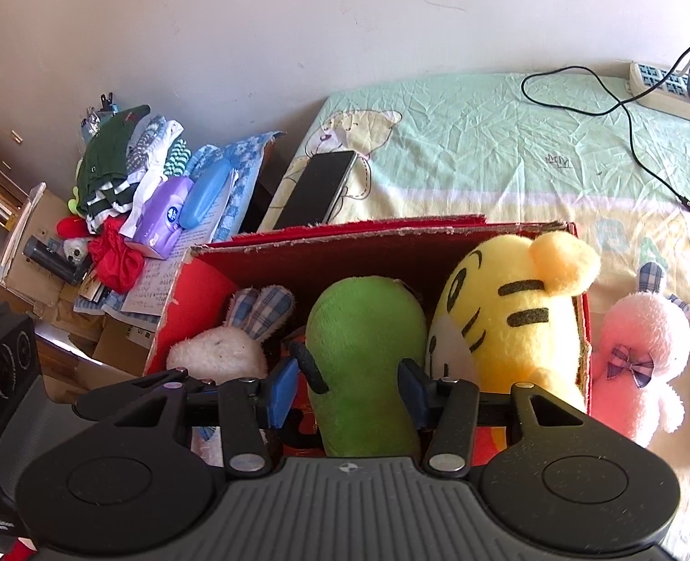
Give the depth of the green plush seen at (363,350) relative to the camera.
=> 18.0 centimeters
Give the depth of the box seen at (176,304) relative to the camera.
=> 26.1 centimeters
Give the depth of the spot at pixel (603,61) relative to the camera.
=> 32.9 centimeters
